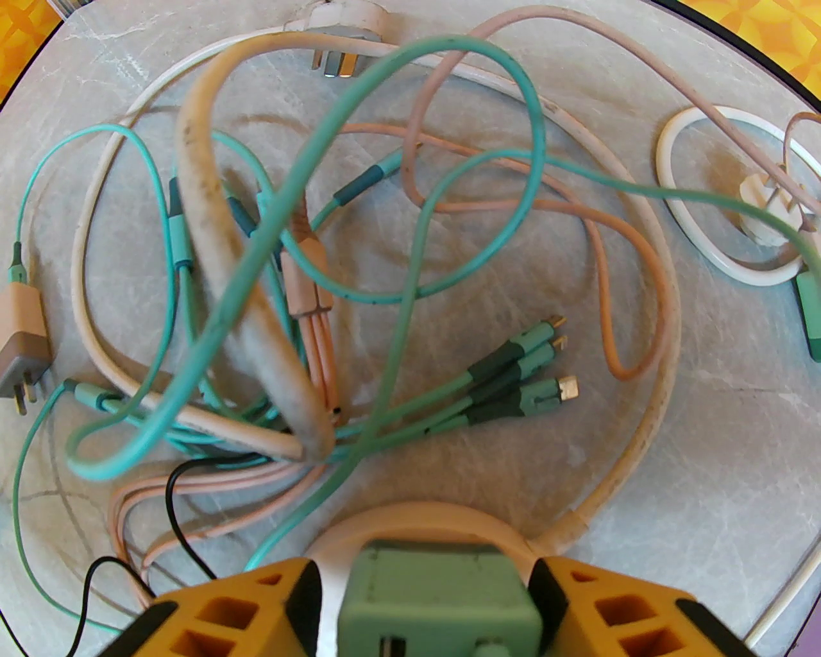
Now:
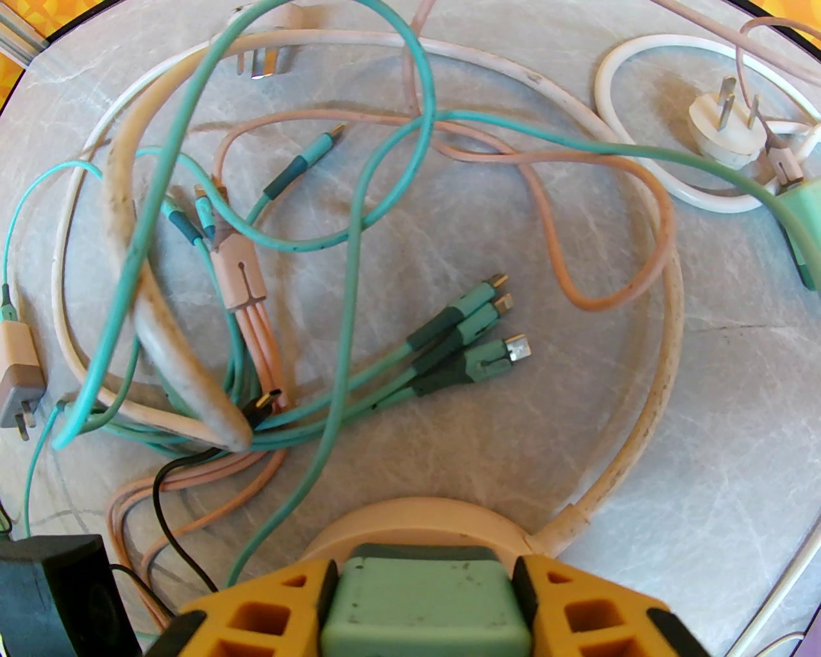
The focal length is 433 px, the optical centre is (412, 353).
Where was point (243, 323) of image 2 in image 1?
[306, 331]
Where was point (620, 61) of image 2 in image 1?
[680, 128]
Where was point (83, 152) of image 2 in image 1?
[123, 117]
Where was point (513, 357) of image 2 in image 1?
[563, 396]
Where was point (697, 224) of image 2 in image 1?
[729, 293]
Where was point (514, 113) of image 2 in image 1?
[583, 164]
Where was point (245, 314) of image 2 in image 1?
[310, 322]
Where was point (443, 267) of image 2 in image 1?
[506, 304]
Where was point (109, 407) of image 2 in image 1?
[131, 396]
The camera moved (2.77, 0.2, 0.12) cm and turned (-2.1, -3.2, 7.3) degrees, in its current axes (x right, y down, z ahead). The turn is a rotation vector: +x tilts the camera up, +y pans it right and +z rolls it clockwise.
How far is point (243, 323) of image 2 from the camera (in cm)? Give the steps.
Same point in image 1: (306, 331)
Lens distortion: too large to triangulate
Estimated depth ~ 13.0 cm
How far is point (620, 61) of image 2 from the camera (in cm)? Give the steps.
Same point in image 1: (680, 128)
Lens distortion: too large to triangulate
Estimated depth ~ 13.7 cm
